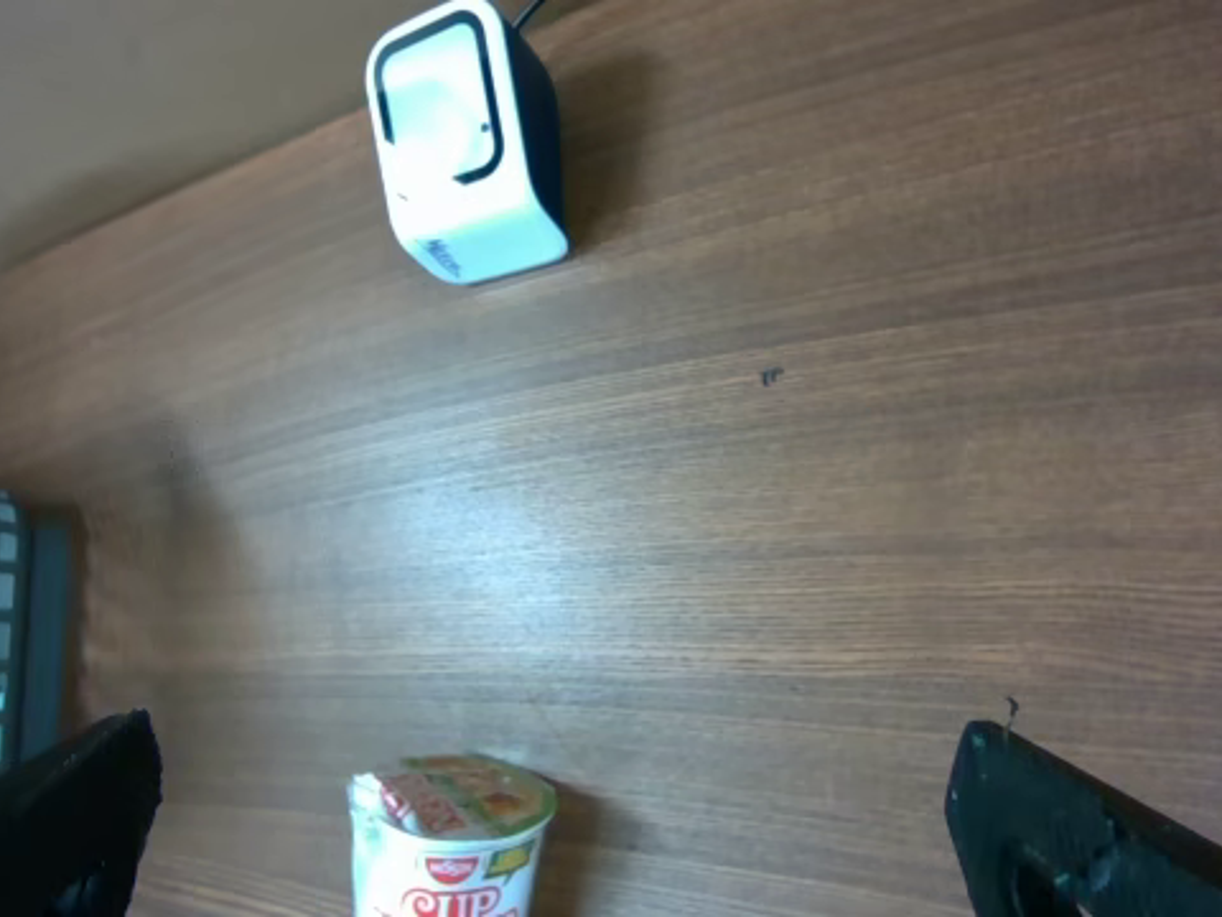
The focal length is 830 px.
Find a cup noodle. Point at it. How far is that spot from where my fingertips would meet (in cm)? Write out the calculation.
Where the fingertips would meet: at (550, 759), depth ≈ 9.5 cm
Cup noodle: at (449, 813), depth ≈ 36.6 cm
Ahead = object depth − fingertip depth = 36.6 − 9.5 = 27.1 cm
Right of the fingertips ≈ -4.6 cm
Down from the fingertips ≈ 12.4 cm
Straight-line distance = √(ahead² + right² + down²) = √(27.1² + (-4.6)² + 12.4²) = 30.2 cm
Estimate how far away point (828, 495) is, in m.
0.37
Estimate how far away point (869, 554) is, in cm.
35.3
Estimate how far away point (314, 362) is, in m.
0.55
